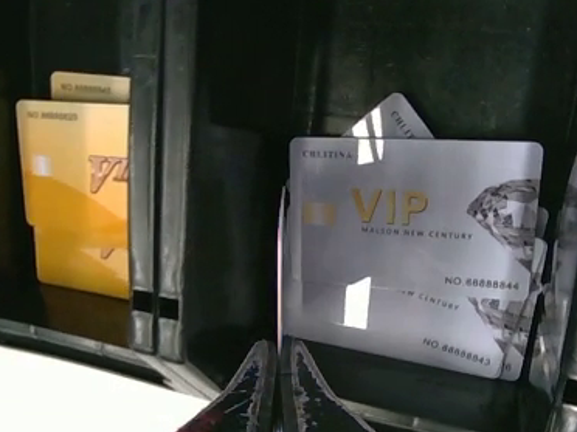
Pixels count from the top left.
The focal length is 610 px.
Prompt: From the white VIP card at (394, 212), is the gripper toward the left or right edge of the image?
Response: left

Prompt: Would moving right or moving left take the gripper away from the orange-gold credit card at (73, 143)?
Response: right

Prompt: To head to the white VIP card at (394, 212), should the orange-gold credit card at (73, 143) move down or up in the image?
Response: down

